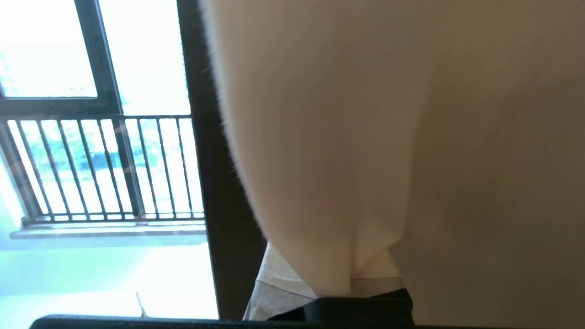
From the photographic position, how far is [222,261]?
14.85 inches

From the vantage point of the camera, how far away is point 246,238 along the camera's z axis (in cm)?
35.8

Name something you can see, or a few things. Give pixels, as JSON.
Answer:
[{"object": "curtain", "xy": [365, 137]}]
